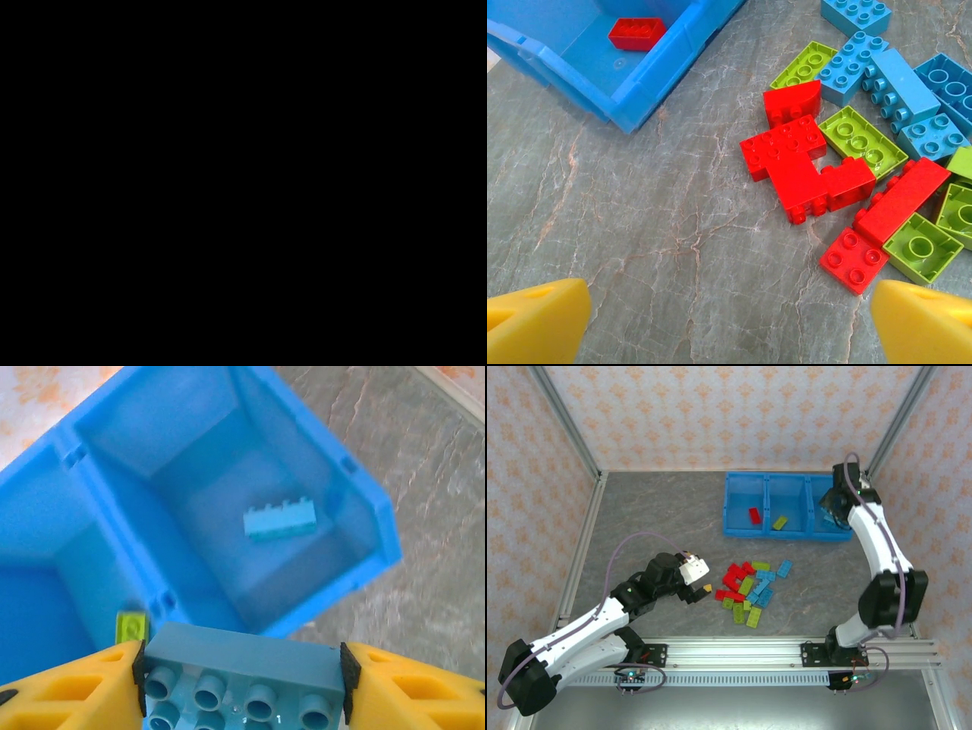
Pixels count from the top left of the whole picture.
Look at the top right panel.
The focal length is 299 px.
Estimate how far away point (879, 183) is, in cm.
22.4
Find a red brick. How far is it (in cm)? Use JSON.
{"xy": [637, 33], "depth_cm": 35.0}
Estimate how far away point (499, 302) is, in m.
0.07
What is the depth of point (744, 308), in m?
0.21
